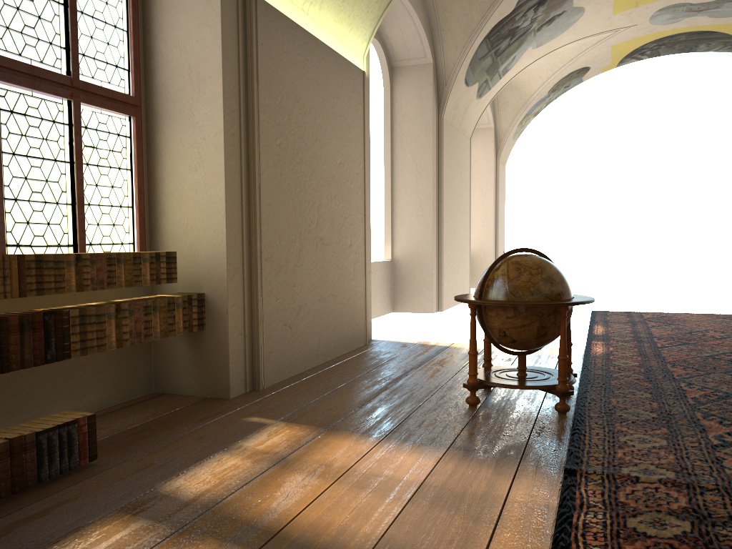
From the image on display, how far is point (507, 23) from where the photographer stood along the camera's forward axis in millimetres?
13371

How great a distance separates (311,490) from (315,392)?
258cm

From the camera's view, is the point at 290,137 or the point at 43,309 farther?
the point at 290,137

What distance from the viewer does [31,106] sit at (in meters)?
5.03

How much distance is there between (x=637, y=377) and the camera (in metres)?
6.88

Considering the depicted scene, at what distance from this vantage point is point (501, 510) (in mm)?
3557

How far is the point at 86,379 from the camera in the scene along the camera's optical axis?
562 centimetres

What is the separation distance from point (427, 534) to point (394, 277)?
1061 centimetres

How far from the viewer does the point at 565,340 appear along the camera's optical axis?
5.47 metres

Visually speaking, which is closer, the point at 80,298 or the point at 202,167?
the point at 80,298

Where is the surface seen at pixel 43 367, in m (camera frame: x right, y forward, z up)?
(-2.64, 5.19, -0.65)

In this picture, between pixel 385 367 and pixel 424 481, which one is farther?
pixel 385 367

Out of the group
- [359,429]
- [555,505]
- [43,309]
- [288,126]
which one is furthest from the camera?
[288,126]

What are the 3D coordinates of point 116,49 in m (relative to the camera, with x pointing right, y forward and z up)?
(-2.32, 5.89, 2.21)

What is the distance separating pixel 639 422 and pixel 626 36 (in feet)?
52.5

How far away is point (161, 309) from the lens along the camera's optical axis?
558cm

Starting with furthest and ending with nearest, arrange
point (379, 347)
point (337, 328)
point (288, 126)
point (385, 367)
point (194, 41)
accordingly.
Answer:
point (379, 347) → point (337, 328) → point (385, 367) → point (288, 126) → point (194, 41)

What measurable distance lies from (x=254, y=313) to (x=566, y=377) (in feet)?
10.1

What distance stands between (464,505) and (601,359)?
4968 millimetres

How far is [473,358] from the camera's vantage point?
18.8ft

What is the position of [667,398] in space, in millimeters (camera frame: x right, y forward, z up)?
(2814, 5920, -1040)

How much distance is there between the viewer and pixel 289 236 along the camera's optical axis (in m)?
7.07

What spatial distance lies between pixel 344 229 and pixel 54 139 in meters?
4.08
